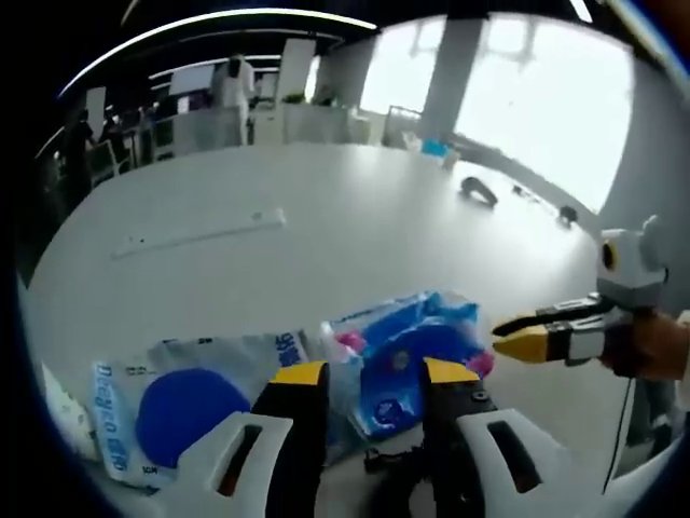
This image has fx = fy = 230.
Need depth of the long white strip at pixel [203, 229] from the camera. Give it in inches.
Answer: I'd estimate 10.4 inches.
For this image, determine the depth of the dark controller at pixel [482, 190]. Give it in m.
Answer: The depth is 0.607 meters.
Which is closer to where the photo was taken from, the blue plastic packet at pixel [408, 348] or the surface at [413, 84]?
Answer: That would be the blue plastic packet at pixel [408, 348].
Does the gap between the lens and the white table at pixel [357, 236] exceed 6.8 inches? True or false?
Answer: True.
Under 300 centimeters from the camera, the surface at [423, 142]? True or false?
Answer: True.
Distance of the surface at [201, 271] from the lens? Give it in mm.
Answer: 209 millimeters or so.
